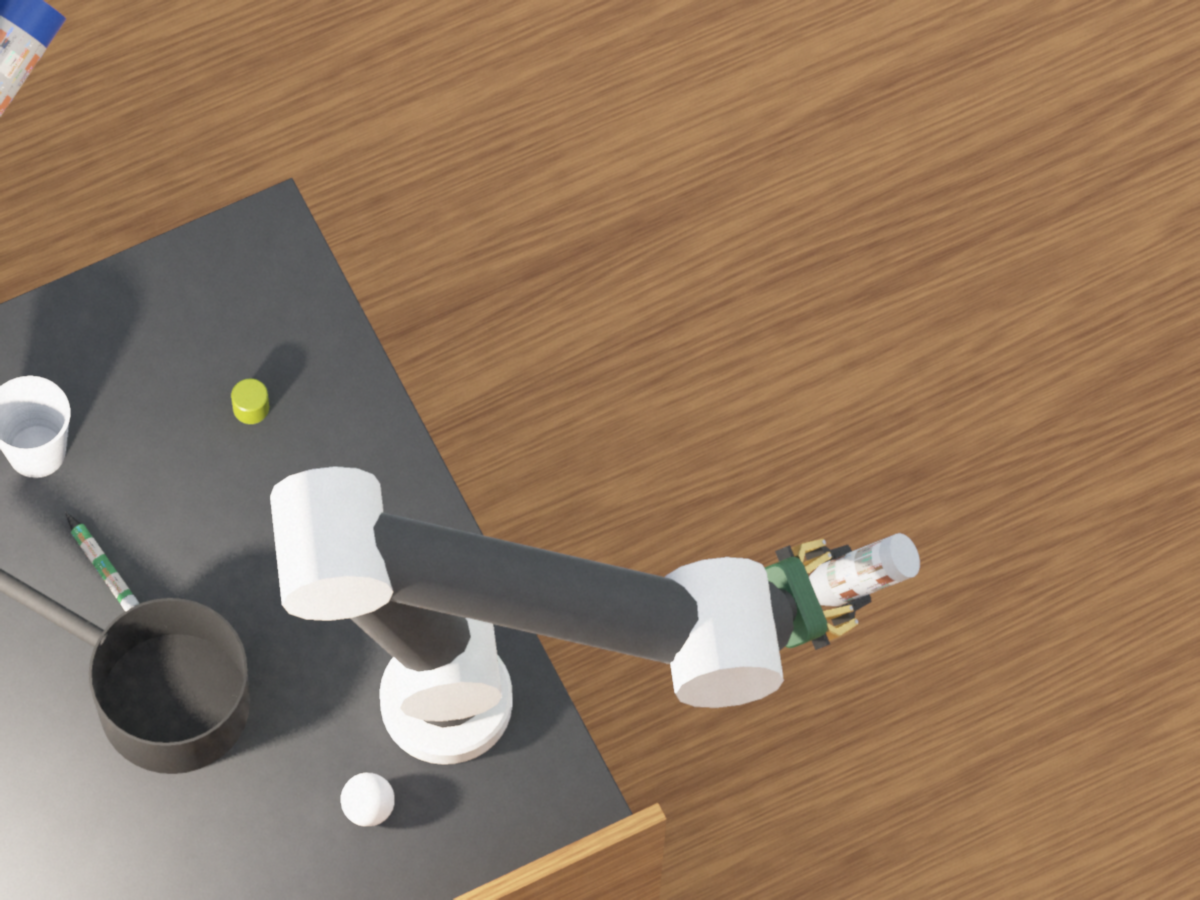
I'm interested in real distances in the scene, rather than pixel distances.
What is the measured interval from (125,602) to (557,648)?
899 millimetres

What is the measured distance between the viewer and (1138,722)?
556.7 centimetres

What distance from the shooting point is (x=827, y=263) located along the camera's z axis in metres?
5.828

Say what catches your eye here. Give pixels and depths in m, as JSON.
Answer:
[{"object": "pot", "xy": [159, 678], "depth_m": 4.809}, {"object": "marker", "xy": [101, 563], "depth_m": 4.851}]

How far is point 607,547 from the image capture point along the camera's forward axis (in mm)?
5655

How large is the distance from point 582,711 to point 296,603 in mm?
1265

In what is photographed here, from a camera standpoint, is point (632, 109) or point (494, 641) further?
point (632, 109)

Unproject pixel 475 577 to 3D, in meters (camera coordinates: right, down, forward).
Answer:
(-0.123, 0.126, 4.347)

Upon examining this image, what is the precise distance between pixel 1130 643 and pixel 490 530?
2.731 feet

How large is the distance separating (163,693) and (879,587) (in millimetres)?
806

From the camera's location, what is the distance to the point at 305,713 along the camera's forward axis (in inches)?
188.96

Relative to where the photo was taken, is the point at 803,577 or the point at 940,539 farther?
the point at 940,539

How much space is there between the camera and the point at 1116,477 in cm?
570.7

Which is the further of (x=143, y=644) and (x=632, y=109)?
(x=632, y=109)

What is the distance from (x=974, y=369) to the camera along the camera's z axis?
18.923 feet

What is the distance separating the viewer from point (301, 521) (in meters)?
4.325

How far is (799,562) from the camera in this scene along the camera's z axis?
178.26 inches

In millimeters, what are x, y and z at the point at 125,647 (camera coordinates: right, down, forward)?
(-519, 216, 4809)
